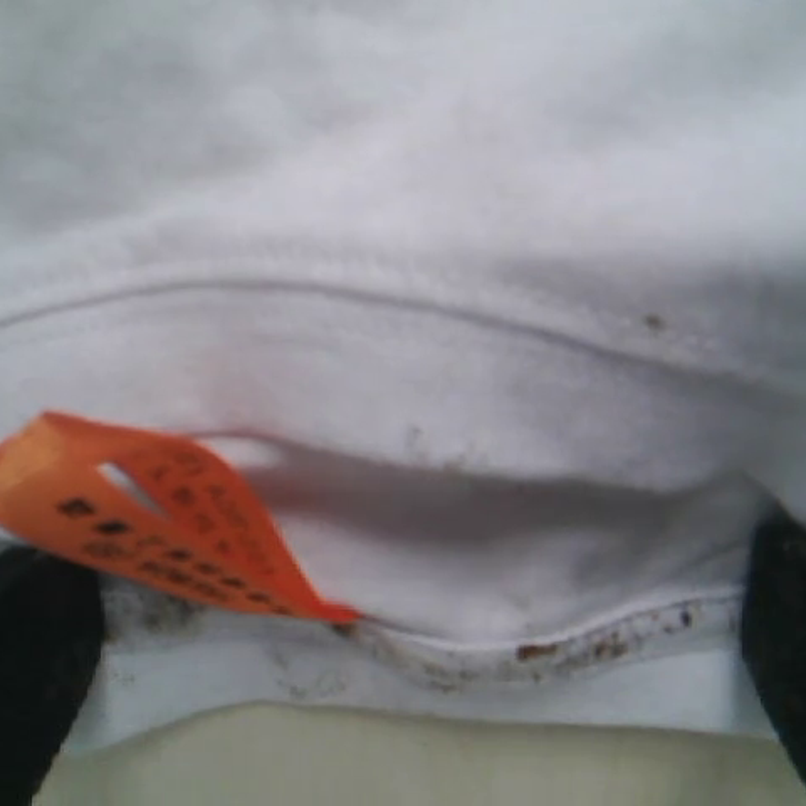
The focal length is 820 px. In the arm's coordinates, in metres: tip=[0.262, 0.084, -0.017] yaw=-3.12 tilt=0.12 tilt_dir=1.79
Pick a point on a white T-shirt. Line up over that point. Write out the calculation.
White T-shirt: at (264, 177)
Going straight down, the gripper lands at: (428, 586)
Error right in the image ~ -0.019 m
Error up in the image ~ 0.060 m
Image right, in the arm's axes = (cos(yaw), sin(yaw)) = (cos(-3.12), sin(-3.12)) = (-1.000, -0.022)
Image up, in the arm's axes = (-sin(yaw), cos(yaw)) = (0.022, -1.000)
Move = error right * image right + error up * image up = -0.019 * (-1.000, -0.022) + 0.060 * (0.022, -1.000) = (0.020, -0.060) m
Goal = tip + move = (0.262, 0.084) + (0.020, -0.060) = (0.282, 0.024) m
Distance to move = sqrt(0.020**2 + (-0.060)**2) = 0.063 m
Already lined up (within 0.02 m)? 0.063 >= 0.02, so no
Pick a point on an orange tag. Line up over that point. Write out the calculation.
Orange tag: at (212, 549)
Going straight down, the gripper lands at: (428, 586)
Error right in the image ~ -0.026 m
Error up in the image ~ 0.023 m
Image right, in the arm's axes = (cos(yaw), sin(yaw)) = (cos(-3.12), sin(-3.12)) = (-1.000, -0.022)
Image up, in the arm's axes = (-sin(yaw), cos(yaw)) = (0.022, -1.000)
Move = error right * image right + error up * image up = -0.026 * (-1.000, -0.022) + 0.023 * (0.022, -1.000) = (0.027, -0.022) m
Goal = tip + move = (0.262, 0.084) + (0.027, -0.022) = (0.289, 0.062) m
Distance to move = sqrt(0.027**2 + (-0.022)**2) = 0.035 m
Already lined up (within 0.02 m)? 0.035 >= 0.02, so no
